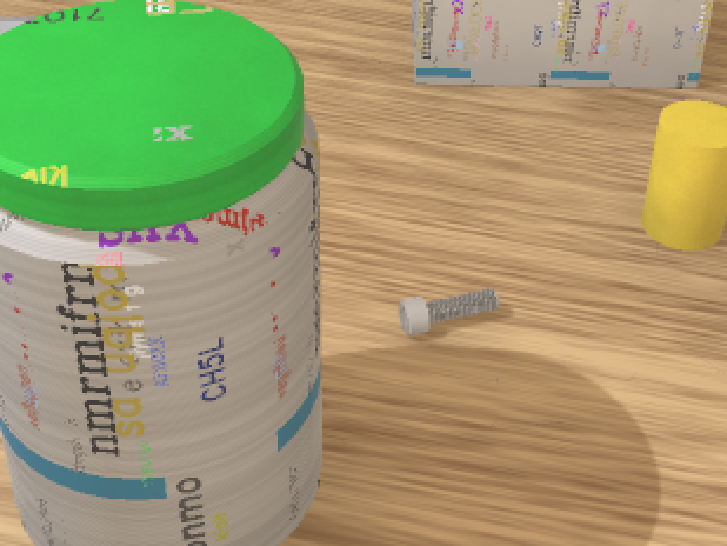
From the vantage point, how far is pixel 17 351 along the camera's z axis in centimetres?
31.5

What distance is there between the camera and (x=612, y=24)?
21.52 inches

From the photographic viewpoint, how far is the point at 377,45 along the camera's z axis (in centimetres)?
59.3

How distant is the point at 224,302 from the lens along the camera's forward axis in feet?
0.996

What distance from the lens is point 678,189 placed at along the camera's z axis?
46.6cm
